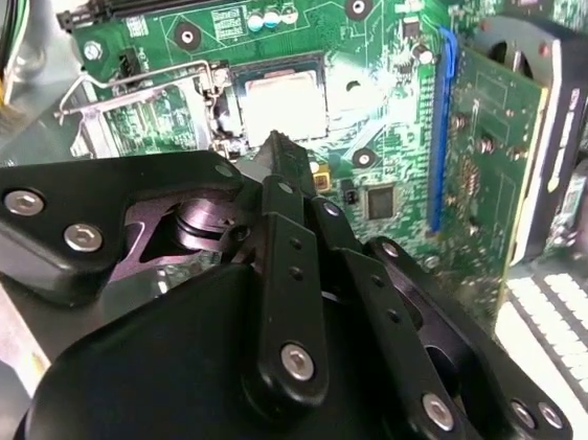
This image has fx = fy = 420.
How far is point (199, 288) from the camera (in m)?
0.078
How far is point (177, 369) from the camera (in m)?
0.062
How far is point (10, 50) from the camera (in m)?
0.175
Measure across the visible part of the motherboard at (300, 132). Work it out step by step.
Actual size ≈ 17.4 cm
Edge pixels: (78, 132), (541, 132)
Size in the image = 541 - 78 = 463 px
